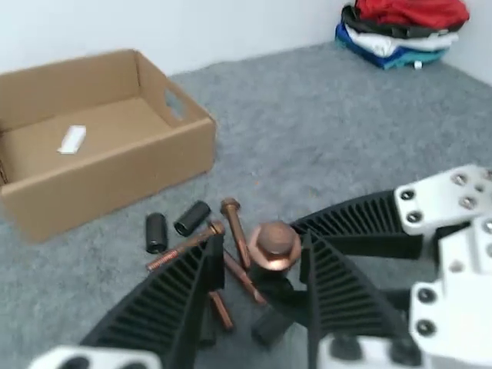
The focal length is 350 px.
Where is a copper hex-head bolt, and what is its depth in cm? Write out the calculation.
Location: (274, 246)
Opposite edges: (274, 221), (274, 270)
Apparent span = 270 - 221 = 49 px
Actual span: about 1.9 cm
Depth = focal length * actual span / apparent span = 350 * 1.9 / 49 = 13.6 cm
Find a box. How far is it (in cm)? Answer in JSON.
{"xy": [149, 140], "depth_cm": 30.4}
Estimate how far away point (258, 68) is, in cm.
57.6
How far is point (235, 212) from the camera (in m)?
0.331
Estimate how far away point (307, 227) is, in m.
0.162
